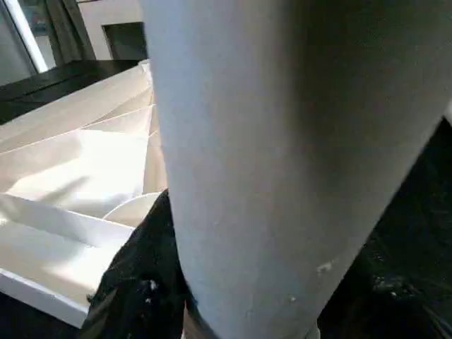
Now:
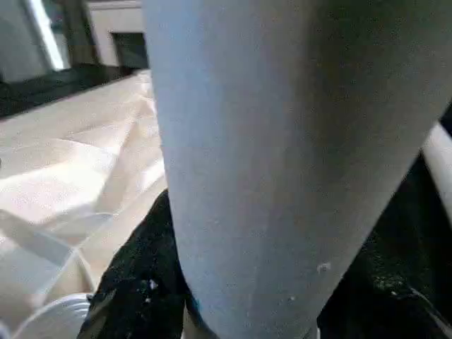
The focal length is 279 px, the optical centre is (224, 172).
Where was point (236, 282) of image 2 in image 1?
moved
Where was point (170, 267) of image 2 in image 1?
on the gripper
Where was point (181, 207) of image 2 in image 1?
on the gripper
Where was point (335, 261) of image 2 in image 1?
on the gripper
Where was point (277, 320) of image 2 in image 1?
on the gripper
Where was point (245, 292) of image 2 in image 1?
moved
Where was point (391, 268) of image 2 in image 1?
on the gripper
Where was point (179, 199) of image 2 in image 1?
on the gripper
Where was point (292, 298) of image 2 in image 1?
on the gripper
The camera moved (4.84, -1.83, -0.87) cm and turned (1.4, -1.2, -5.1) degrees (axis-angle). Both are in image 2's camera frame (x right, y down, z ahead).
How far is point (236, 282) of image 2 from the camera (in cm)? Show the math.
Same point in image 1: it moved, so can't triangulate
Estimated depth ≈ 6.3 cm
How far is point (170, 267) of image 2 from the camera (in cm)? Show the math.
Same point in image 1: it moves with the camera, so can't triangulate
Estimated depth ≈ 7.4 cm
